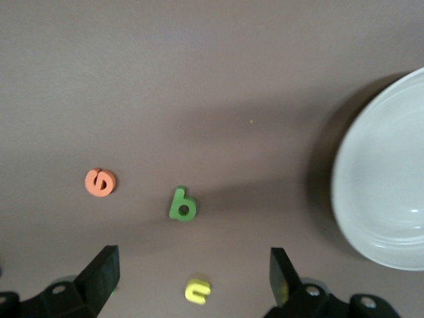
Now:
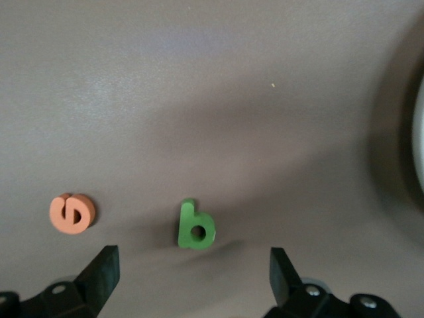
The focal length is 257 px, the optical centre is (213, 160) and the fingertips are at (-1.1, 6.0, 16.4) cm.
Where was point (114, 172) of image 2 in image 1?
[135, 158]
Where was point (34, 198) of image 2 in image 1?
[75, 167]
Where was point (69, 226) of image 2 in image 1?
[97, 190]
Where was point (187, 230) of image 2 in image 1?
[177, 207]
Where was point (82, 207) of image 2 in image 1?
[108, 179]
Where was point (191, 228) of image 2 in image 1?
[179, 206]
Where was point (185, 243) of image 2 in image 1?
[173, 215]
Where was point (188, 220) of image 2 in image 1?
[179, 200]
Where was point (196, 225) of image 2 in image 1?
[184, 205]
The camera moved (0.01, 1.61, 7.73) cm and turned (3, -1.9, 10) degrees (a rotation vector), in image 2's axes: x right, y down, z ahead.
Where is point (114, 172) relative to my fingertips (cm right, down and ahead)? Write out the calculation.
Match in image 1: (135, 158)
Lens distortion: small
Corrected for the turn = (135, 158) rotated by (-3, 1.9, -10) degrees = (146, 184)
Shift in x = 146 − 114 = 32 px
Pixels from centre = 146 − 213 = -67 px
Depth = (focal length × move right − pixels from centre × move ahead) ÷ shift = (257 × 0.01 − (-67) × 7.73) ÷ 32 = (2.57 − (-517.91)) ÷ 32 = 520.48 ÷ 32 = 16.3 cm
Right of the camera = (x − centre x) × depth ÷ focal length = (114 − 213) × 16.3 ÷ 257 = -6.3 cm
Down from the camera = (y − centre y) × depth ÷ focal length = (172 − 160) × 16.3 ÷ 257 = 0.8 cm
Offset = (right, down, depth) − fingertips = (-6.3, 0.8, 16.3) − (-1.1, 6.0, 16.4) = (-5.2, -5.2, -0.1) cm
Between the fingers? no
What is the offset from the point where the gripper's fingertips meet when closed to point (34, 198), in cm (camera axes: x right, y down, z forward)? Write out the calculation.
Match in image 1: (75, 167)
Lens distortion: small
Corrected for the turn = (75, 167) rotated by (-3, 1.9, -10) degrees = (89, 203)
Shift in x = 89 − 34 = 55 px
Pixels from centre = 89 − 213 = -124 px
Depth = (focal length × move right − pixels from centre × move ahead) ÷ shift = (257 × 0.01 − (-124) × 7.73) ÷ 55 = (2.57 − (-958.52)) ÷ 55 = 961.09 ÷ 55 = 17.5 cm
Right of the camera = (x − centre x) × depth ÷ focal length = (34 − 213) × 17.5 ÷ 257 = -12.2 cm
Down from the camera = (y − centre y) × depth ÷ focal length = (198 − 160) × 17.5 ÷ 257 = 2.6 cm
Offset = (right, down, depth) − fingertips = (-12.2, 2.6, 17.5) − (-1.1, 6.0, 16.4) = (-11.1, -3.4, 1.1) cm
Between the fingers? no
